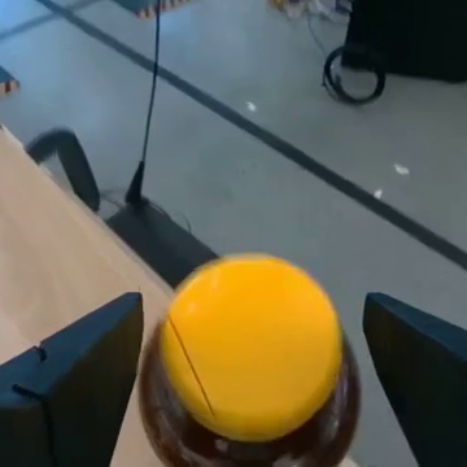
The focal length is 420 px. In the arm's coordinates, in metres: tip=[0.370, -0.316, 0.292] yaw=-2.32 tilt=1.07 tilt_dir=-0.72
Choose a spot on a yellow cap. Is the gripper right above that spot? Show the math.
Yellow cap: at (253, 339)
Spot straight below the gripper: (253, 448)
Offset right in the image: about -0.002 m
Offset up in the image: about -0.013 m (measured parallel to the ground, though from here the point appears above the landing spot)
Image right, in the arm's axes = (cos(yaw), sin(yaw)) = (cos(-2.32), sin(-2.32)) = (-0.681, -0.732)
Image up, in the arm's axes = (-sin(yaw), cos(yaw)) = (0.732, -0.681)
Move = offset right * image right + offset up * image up = -0.002 * (-0.681, -0.732) + (-0.013) * (0.732, -0.681) = (-0.008, 0.010) m
Target = tip + move = (0.370, -0.316) + (-0.008, 0.010) = (0.362, -0.306) m
Length of the move = sqrt((-0.008)^2 + 0.010^2) = 0.013 m
Lined up (within 0.02 m)? 0.013 < 0.02, so yes
